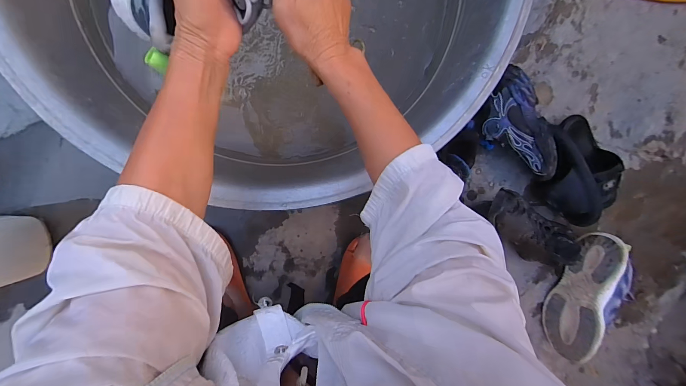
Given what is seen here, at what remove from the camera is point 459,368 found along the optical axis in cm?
18.7

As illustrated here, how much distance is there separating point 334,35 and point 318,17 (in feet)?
0.070

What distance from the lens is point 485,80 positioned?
0.431m

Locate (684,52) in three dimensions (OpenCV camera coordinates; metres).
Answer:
(0.785, -0.323, 0.687)

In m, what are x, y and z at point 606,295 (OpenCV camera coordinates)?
(0.602, 0.233, 0.683)

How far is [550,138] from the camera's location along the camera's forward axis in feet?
1.927

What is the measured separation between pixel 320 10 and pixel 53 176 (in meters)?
0.679

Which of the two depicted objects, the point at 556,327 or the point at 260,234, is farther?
the point at 556,327

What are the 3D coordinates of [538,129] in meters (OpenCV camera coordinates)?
(0.391, -0.126, 0.597)

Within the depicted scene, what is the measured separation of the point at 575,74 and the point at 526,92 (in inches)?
8.35

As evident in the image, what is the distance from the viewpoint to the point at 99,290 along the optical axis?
20.6cm

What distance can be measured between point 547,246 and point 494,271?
0.428 m

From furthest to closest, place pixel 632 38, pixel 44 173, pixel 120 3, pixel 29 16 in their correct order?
pixel 632 38 > pixel 44 173 > pixel 29 16 > pixel 120 3

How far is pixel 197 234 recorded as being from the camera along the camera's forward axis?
0.907 feet

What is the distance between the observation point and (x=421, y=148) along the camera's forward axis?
0.304 m

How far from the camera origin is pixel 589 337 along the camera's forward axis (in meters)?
0.681

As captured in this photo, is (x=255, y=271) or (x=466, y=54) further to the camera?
(x=255, y=271)

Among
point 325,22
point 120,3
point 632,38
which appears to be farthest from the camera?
point 632,38

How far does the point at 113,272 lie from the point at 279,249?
45.4cm

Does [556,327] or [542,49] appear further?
[556,327]

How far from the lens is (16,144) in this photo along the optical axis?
587mm

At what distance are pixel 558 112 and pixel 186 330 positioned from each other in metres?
0.823

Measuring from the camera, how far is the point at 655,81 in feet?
2.274
